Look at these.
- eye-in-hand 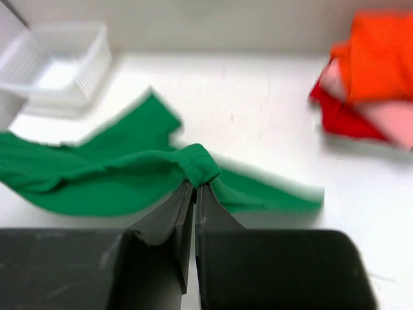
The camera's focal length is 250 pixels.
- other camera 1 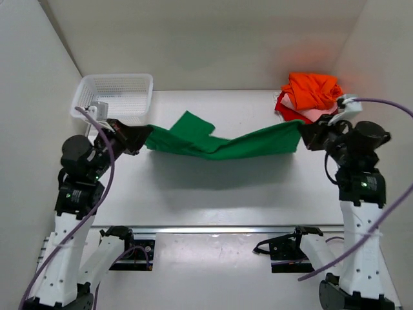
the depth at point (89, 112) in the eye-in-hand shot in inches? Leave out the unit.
28.8

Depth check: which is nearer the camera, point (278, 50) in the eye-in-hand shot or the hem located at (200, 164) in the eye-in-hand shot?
hem located at (200, 164) in the eye-in-hand shot

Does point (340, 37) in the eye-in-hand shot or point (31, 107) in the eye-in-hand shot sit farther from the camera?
point (31, 107) in the eye-in-hand shot

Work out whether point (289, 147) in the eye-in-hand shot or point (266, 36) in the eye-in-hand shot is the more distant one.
point (266, 36) in the eye-in-hand shot

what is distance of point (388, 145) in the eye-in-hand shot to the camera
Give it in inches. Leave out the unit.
18.6

